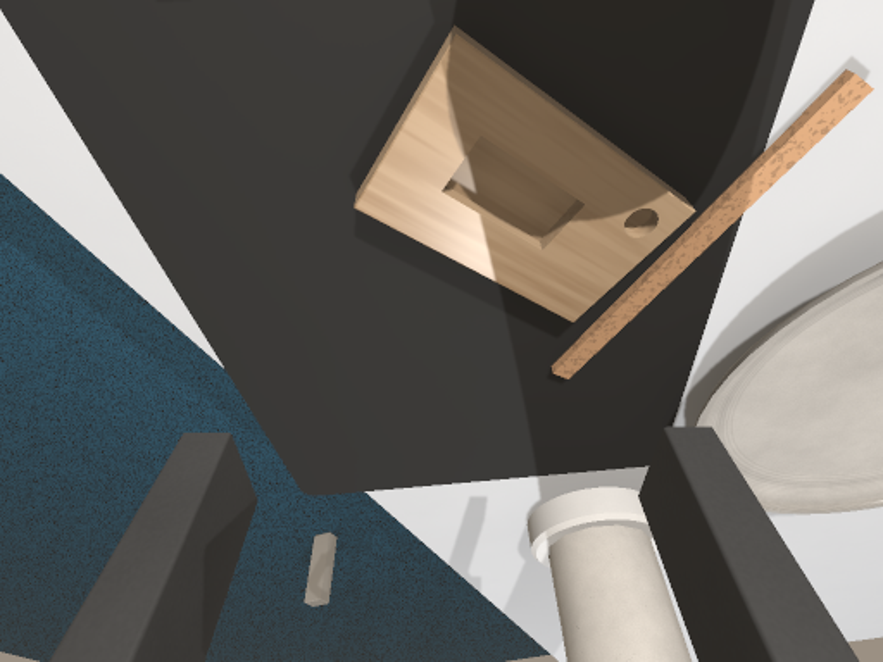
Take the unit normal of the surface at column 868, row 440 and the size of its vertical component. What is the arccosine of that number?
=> roughly 0 deg
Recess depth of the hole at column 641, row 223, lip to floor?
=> roughly 6 mm
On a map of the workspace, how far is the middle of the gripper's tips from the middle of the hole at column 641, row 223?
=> roughly 71 mm
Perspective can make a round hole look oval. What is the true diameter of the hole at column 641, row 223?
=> roughly 12 mm
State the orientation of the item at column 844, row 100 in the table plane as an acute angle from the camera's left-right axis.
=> roughly 62 deg
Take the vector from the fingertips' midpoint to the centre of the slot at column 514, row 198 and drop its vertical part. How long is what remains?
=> roughly 28 mm
